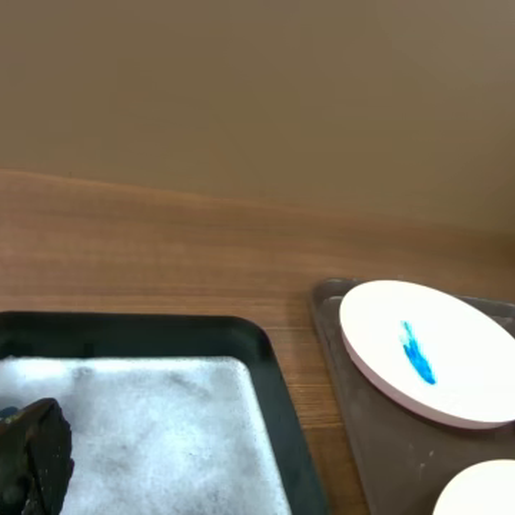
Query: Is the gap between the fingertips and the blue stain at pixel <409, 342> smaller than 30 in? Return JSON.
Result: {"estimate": true}
